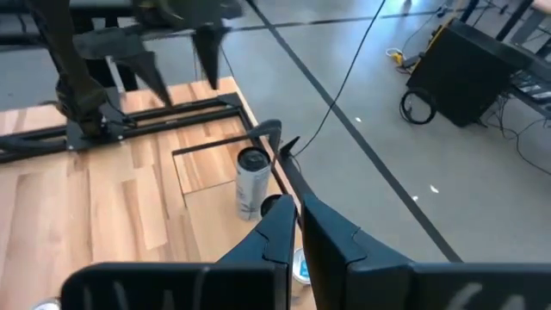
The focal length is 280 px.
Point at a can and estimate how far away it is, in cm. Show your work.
Position in the image: (253, 158)
Edges: (236, 182), (267, 184)
Size in the image = √((267 − 236)² + (184 − 182)²) = 31 px
True size ≈ 5.2 cm
Depth = focal length × true size / size in the image = 280 × 5.2 / 31 = 47.0 cm
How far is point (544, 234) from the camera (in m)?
1.67
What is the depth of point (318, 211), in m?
0.09
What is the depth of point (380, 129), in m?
2.11
